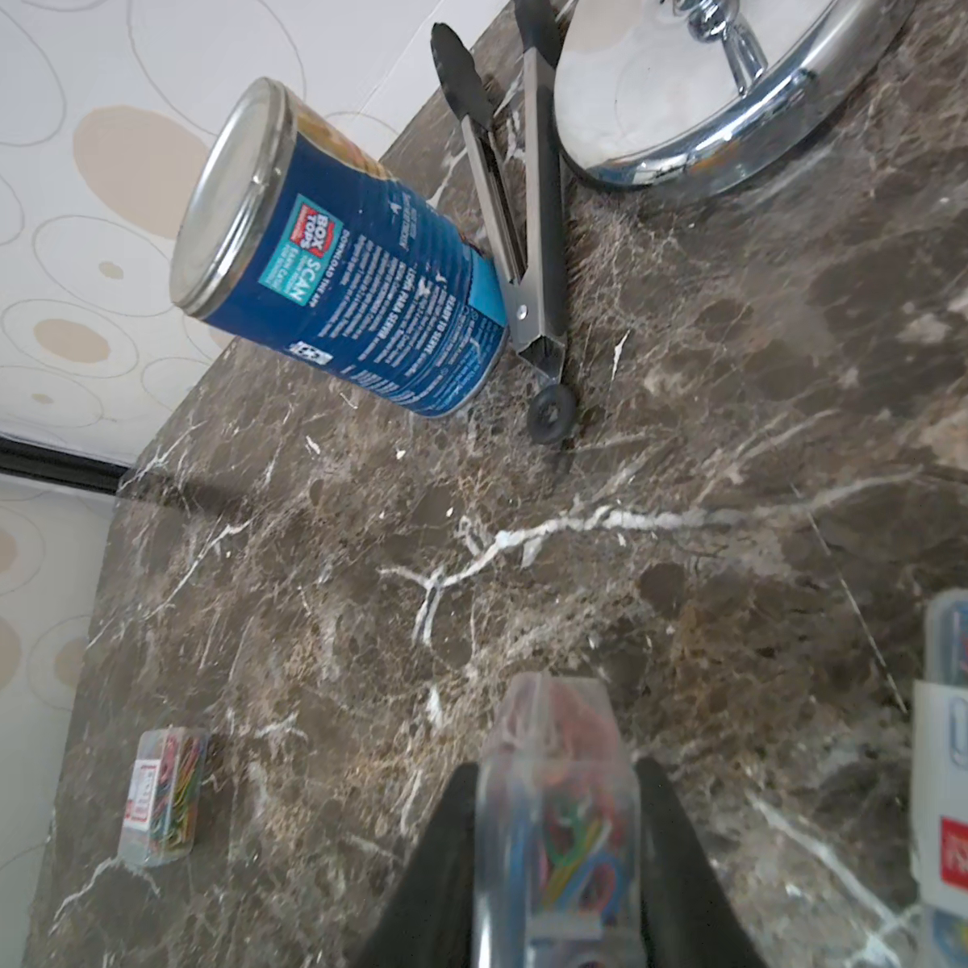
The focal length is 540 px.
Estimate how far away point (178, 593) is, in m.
0.446
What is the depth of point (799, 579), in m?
0.146
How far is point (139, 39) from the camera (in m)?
0.356
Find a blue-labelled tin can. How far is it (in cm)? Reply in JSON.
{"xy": [342, 251], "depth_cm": 19.1}
